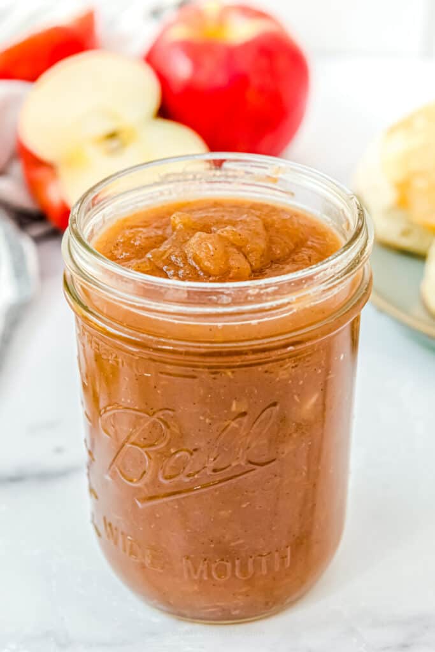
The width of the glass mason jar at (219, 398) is 7 cm.
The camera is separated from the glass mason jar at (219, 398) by 34 cm.
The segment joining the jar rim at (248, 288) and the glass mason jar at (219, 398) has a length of 3 cm.
